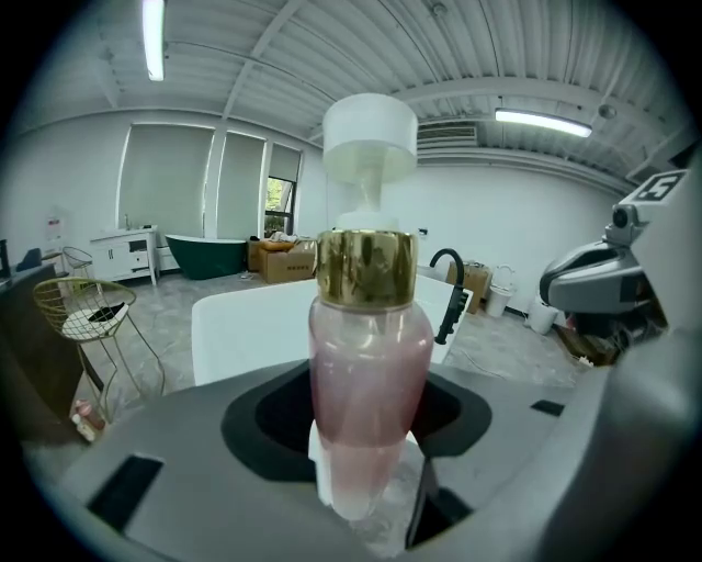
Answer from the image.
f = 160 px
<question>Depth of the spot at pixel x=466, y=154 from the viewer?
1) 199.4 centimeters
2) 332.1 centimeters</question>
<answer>1</answer>
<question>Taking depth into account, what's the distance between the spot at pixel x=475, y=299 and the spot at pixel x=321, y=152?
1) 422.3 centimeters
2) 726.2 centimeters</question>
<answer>1</answer>
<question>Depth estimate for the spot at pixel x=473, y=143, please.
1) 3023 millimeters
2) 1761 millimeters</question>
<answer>2</answer>
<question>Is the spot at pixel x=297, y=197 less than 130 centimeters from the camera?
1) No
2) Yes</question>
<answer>1</answer>
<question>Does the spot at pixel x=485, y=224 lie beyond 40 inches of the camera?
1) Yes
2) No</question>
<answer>1</answer>
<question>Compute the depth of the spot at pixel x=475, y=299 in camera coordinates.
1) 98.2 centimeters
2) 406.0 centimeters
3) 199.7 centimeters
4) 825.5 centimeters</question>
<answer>3</answer>
